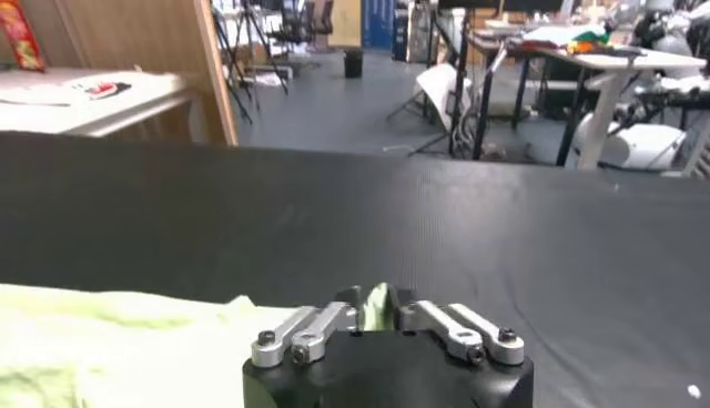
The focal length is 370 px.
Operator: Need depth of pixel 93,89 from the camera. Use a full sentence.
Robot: The z-distance from the camera to pixel 93,89 is 33.3 inches.
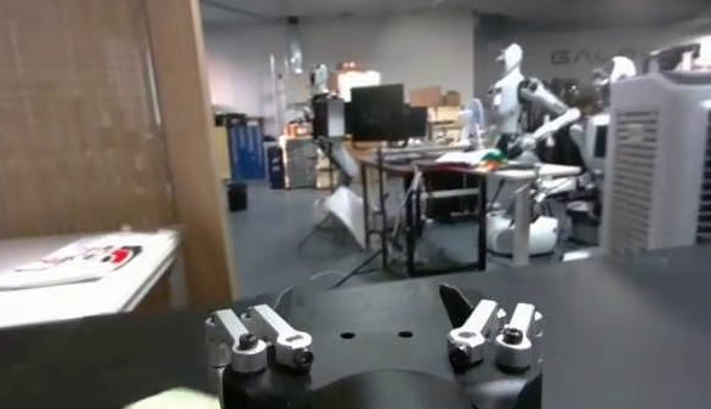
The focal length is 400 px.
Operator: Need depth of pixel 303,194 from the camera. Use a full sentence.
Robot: The z-distance from the camera to pixel 303,194 is 232.4 inches.
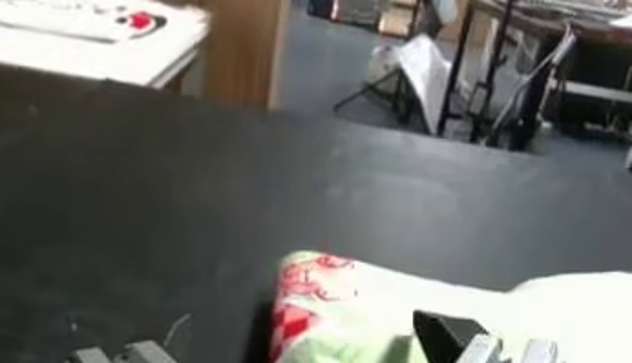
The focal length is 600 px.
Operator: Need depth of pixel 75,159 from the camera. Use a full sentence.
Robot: The z-distance from the camera to pixel 75,159 is 16.7 inches.
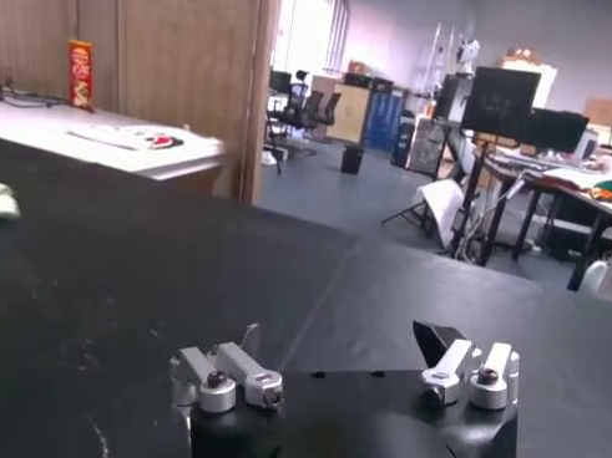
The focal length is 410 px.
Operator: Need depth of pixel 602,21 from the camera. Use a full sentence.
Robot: The z-distance from the camera to pixel 602,21 is 229.5 inches.
